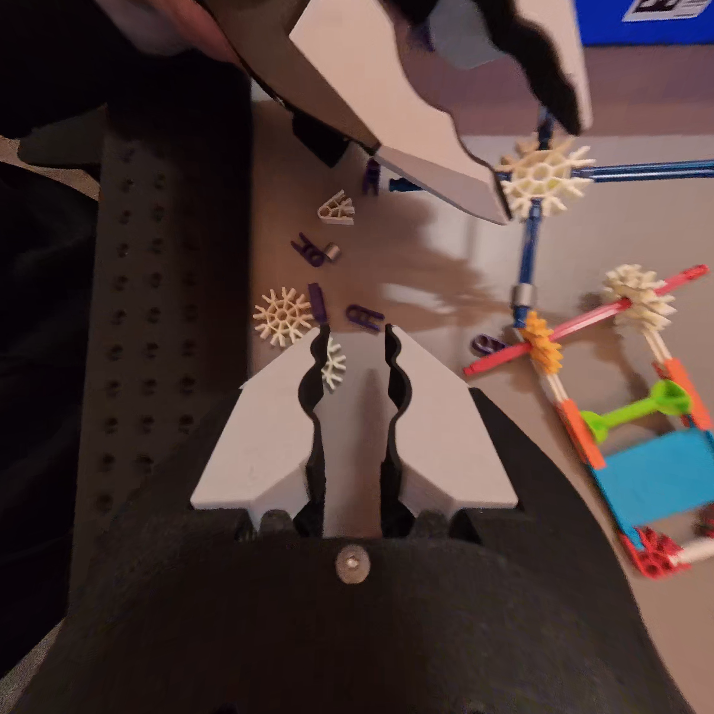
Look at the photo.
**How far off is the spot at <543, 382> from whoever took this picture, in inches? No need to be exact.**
7

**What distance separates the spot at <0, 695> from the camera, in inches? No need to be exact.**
34

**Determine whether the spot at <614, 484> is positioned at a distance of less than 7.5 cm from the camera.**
No

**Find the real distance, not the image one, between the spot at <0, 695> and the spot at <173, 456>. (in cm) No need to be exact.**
160

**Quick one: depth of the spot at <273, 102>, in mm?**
215

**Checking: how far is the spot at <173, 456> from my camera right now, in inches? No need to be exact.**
3

